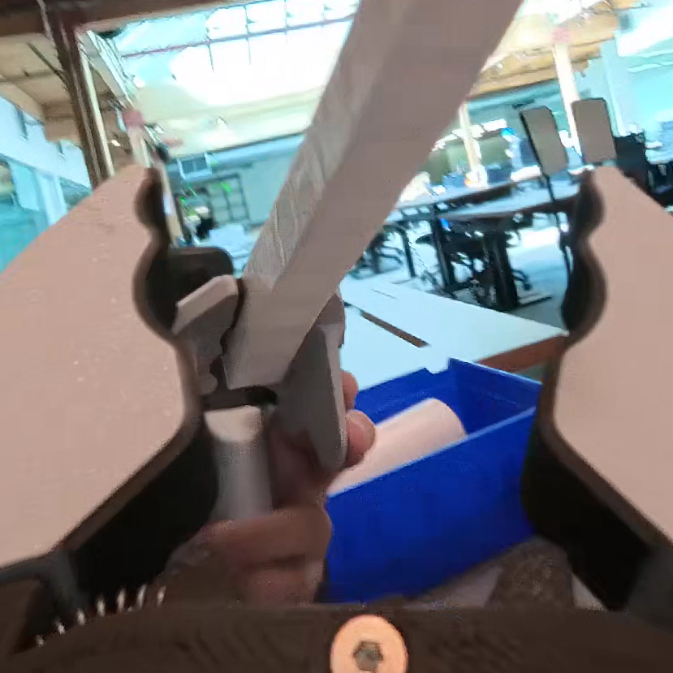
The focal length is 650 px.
Q: how far past the spot at x=559, y=643 is the spot at x=166, y=287, depth-wise
A: 4.9 centimeters
Q: The spot at x=393, y=641 is how far from the camera?
A: 5.8 centimeters
Q: From the camera's point of view, is the spot at x=93, y=361 more than 6.6 centimeters away? Yes or no?
A: yes
Q: Along the viewing direction, how far away is the spot at x=471, y=5?
A: 8.6 centimeters
Q: Camera distance of the spot at x=575, y=240?
A: 11.1 centimeters
Q: From the viewpoint of this shot, is the spot at x=237, y=640 under 10 centimeters away? Yes or no?
A: yes
